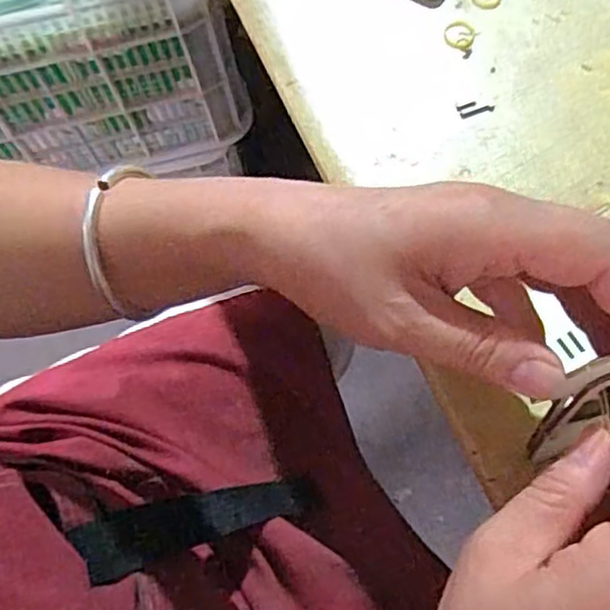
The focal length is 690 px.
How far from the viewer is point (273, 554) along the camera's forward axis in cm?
47.7

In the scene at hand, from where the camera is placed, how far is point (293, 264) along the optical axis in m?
0.256

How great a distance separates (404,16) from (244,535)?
0.355m

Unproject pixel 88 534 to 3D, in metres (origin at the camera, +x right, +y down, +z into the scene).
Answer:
(-0.111, 0.119, 0.365)

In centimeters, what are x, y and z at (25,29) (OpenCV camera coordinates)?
(-26.8, -26.6, 70.1)

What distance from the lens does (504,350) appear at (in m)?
0.242

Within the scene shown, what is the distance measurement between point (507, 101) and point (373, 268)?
21.1 cm

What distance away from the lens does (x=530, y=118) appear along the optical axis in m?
0.395

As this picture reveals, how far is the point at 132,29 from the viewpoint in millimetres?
728

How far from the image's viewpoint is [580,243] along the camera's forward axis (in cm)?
23.0

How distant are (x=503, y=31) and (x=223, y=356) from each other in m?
0.319

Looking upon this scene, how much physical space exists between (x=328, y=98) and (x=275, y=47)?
0.168ft

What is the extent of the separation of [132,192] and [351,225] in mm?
106

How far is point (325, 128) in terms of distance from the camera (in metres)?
0.397

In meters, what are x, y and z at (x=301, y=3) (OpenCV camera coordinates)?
(0.000, -0.186, 0.433)

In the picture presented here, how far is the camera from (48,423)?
0.487m

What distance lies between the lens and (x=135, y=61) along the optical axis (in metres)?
0.758
